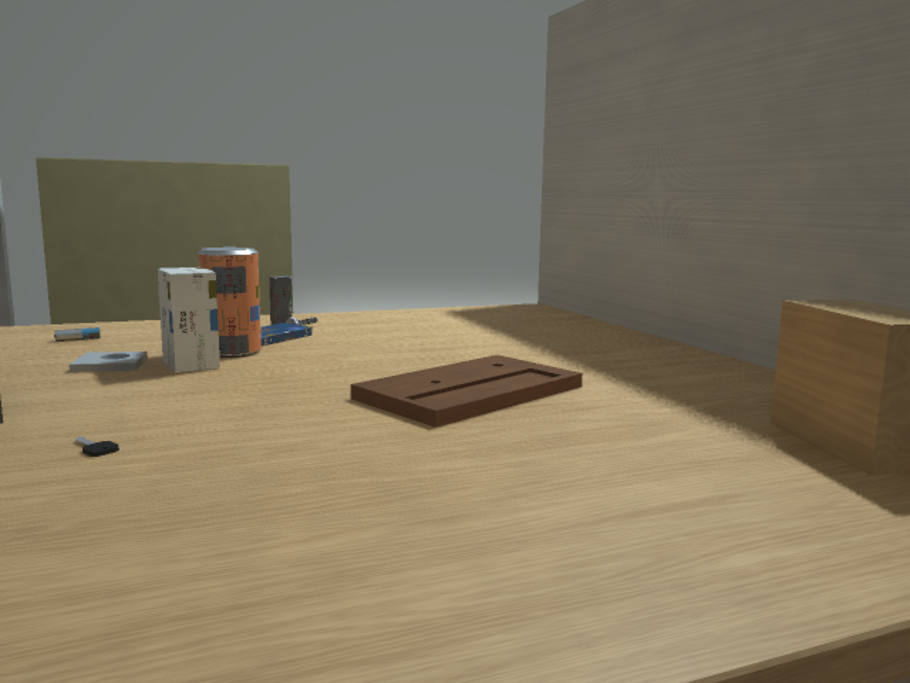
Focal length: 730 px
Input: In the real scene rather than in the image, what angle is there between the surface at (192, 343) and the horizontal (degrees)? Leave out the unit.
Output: 90
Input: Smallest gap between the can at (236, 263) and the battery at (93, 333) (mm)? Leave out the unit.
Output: 168
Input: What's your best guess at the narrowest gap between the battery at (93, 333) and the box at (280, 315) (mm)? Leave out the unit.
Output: 214
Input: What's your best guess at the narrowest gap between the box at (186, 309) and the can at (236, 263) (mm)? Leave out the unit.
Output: 5
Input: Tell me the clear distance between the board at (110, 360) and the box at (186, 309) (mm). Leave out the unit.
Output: 21
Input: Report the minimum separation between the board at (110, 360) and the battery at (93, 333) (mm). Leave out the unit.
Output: 125
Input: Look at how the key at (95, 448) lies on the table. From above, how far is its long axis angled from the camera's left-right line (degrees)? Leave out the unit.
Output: 38
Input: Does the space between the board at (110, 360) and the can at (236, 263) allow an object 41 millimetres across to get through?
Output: Yes.
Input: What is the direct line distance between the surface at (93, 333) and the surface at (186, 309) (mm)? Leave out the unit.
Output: 251
